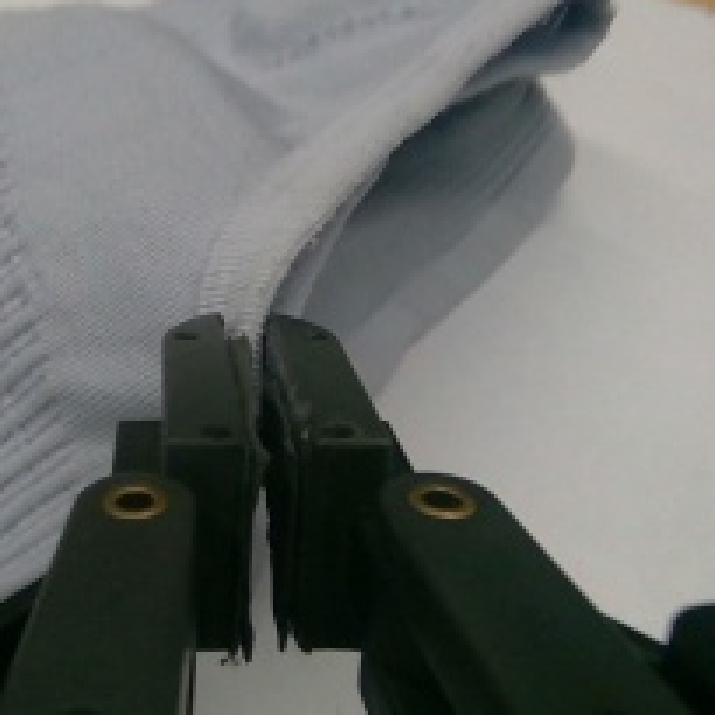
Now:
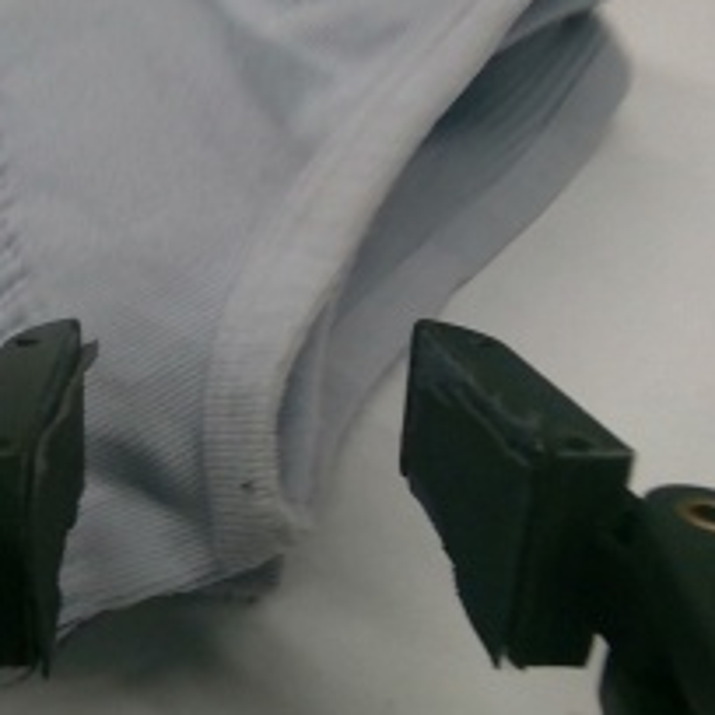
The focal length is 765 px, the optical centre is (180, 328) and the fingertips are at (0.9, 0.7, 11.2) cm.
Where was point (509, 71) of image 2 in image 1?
[468, 146]
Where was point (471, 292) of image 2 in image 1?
[424, 347]
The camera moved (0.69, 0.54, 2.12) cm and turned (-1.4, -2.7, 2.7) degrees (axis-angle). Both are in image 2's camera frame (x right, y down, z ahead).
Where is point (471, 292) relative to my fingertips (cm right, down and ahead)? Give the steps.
In image 1: (424, 347)
Lens distortion: small
With the camera's turn undone = (424, 347) rotated by (1.4, 2.7, -2.7) degrees = (465, 316)
Parallax in y = 316 - 292 = 24 px
Pixels from centre = 316 - 328 = -12 px
Depth = (focal length · move down - pixels from centre · move ahead) / parallax = (765 · 0.54 - (-12) · 2.12) / 24 = (413.1 - (-25.44)) / 24 = 438.54 / 24 = 18.3 cm
Right of the camera = (x - centre x) · depth / focal length = (471 - 180) · 18.3 / 765 = 7.0 cm
Down from the camera = (y - centre y) · depth / focal length = (292 - 328) · 18.3 / 765 = -0.9 cm
Offset = (right, down, depth) - fingertips = (7.0, -0.9, 18.3) - (0.9, 0.7, 11.2) = (6.1, -1.6, 7.1) cm
Is that point where the fingertips would close? no
